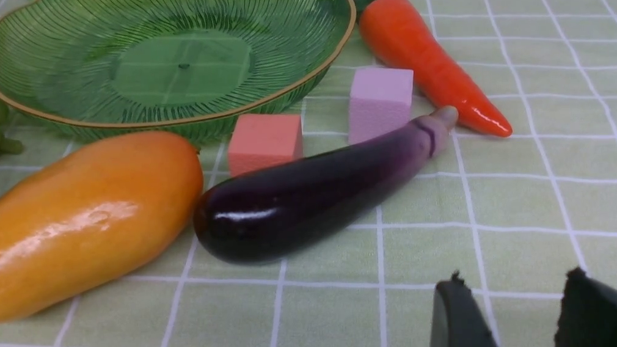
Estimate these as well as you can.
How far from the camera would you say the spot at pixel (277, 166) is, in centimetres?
Around 26.7cm
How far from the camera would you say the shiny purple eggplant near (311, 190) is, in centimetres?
Around 25.5cm
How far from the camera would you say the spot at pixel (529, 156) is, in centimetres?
Around 31.9cm
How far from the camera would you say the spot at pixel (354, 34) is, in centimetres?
Around 43.3cm
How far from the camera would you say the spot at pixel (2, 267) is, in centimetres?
Around 21.9cm
